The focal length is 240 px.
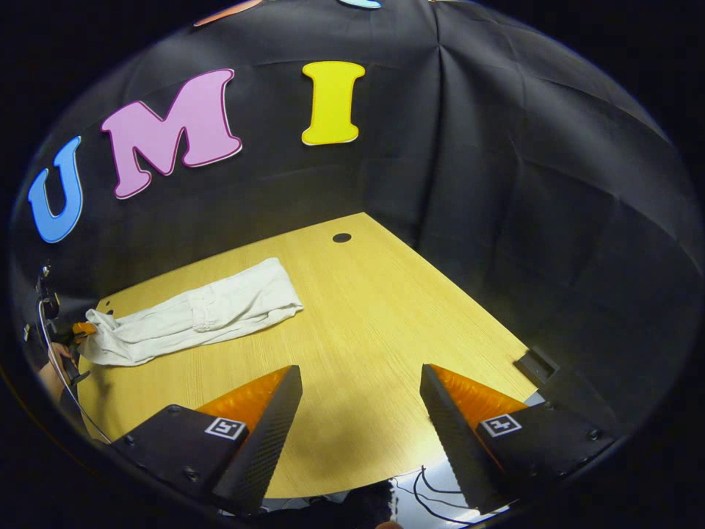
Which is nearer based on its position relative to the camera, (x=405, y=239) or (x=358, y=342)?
(x=358, y=342)

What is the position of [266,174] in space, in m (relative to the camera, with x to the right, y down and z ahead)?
(-0.236, -0.281, 0.573)

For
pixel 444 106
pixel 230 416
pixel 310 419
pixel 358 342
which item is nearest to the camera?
pixel 230 416

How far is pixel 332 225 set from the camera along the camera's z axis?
0.789 metres

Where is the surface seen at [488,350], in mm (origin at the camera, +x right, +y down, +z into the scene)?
(240, 170, 339)

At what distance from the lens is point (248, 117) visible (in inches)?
16.42

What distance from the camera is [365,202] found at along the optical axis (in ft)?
2.686

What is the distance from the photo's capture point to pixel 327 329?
0.429 metres

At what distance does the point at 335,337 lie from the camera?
16.18 inches

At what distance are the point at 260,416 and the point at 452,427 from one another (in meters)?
0.087

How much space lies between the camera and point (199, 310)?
447mm

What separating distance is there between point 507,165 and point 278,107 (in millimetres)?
695

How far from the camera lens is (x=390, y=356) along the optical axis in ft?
1.192

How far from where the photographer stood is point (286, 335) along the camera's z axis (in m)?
0.423

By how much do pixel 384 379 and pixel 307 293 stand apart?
0.278m

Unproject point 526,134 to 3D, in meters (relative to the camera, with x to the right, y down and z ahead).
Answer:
(0.518, -0.452, 0.450)

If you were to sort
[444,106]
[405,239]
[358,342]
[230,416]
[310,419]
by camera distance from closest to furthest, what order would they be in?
[230,416] → [310,419] → [358,342] → [444,106] → [405,239]

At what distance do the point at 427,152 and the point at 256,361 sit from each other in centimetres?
85.0

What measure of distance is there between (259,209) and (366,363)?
0.561 metres

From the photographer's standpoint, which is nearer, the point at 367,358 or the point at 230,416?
the point at 230,416

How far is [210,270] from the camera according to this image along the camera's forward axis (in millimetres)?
631

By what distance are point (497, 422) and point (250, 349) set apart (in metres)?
0.440
